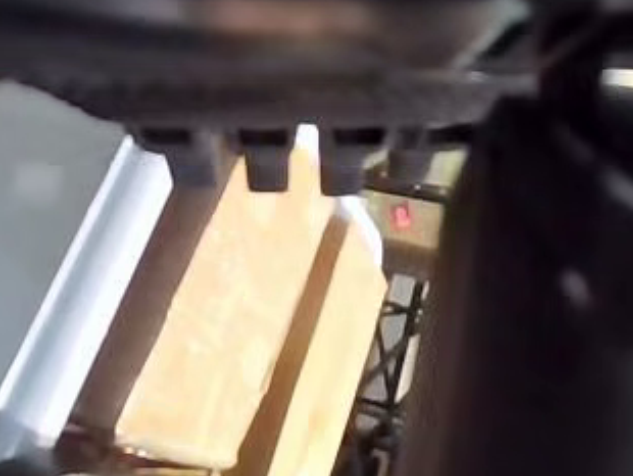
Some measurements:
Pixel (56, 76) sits 61mm from the camera.
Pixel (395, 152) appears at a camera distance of 101mm.
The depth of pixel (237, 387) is 404mm.
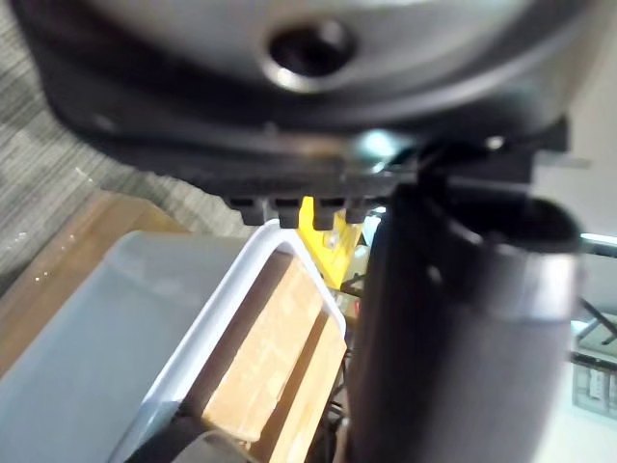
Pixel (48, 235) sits 617mm from the camera.
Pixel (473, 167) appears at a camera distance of 50mm.
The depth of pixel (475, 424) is 47mm.
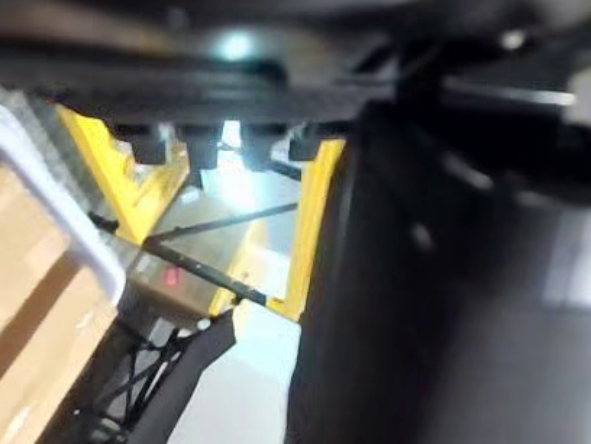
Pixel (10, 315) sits 373mm from the camera.
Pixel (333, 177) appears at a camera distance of 62mm.
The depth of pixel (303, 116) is 80mm.
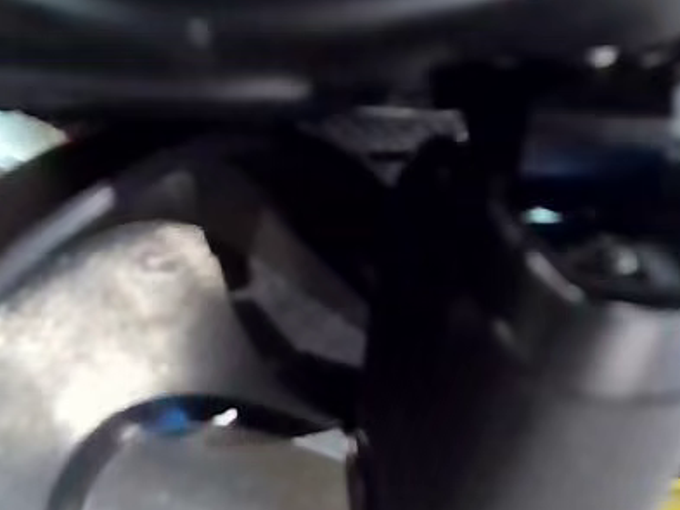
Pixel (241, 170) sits 72mm from the camera.
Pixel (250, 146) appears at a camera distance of 70mm.
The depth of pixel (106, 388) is 79mm.
